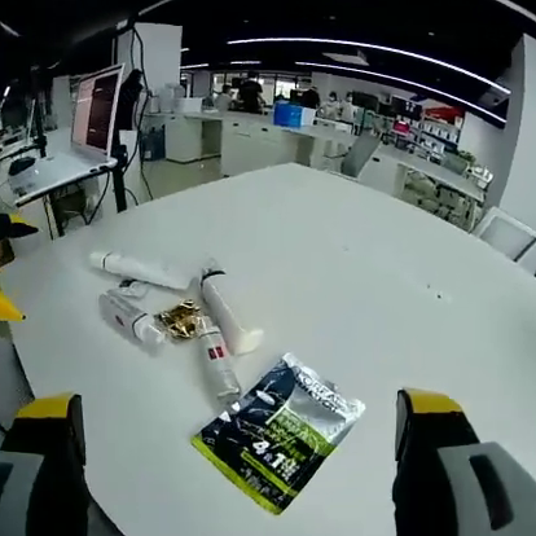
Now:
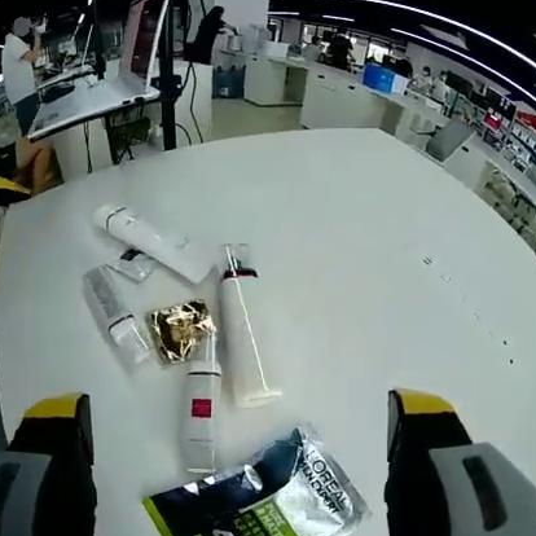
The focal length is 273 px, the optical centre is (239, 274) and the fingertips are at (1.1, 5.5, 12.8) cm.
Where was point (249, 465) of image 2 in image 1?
[259, 390]
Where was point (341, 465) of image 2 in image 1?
[323, 377]
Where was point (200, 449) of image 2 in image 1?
[224, 376]
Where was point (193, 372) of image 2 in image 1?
[203, 333]
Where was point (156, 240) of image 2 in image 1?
[145, 268]
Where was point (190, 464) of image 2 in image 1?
[220, 389]
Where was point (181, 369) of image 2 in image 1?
[191, 341]
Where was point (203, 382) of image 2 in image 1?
[212, 337]
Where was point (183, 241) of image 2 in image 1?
[165, 265]
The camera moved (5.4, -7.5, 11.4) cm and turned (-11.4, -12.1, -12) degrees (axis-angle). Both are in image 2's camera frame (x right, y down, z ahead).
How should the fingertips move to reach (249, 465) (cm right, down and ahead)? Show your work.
Match in image 1: (259, 390)
Lens distortion: too large to triangulate
Depth ≈ 18.1 cm
Right of the camera ≈ 0.8 cm
Down from the camera ≈ 15.5 cm
Offset = (right, down, depth) − fingertips = (0.8, 15.5, 18.1) − (1.1, 5.5, 12.8) = (-0.3, 10.0, 5.3) cm
Between the fingers? no
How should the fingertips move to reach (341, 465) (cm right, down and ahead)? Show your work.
Match in image 1: (323, 377)
Lens distortion: too large to triangulate
Depth ≈ 18.1 cm
Right of the camera ≈ 8.8 cm
Down from the camera ≈ 16.5 cm
Offset = (right, down, depth) − fingertips = (8.8, 16.5, 18.1) − (1.1, 5.5, 12.8) = (7.7, 11.0, 5.3) cm
Between the fingers? no
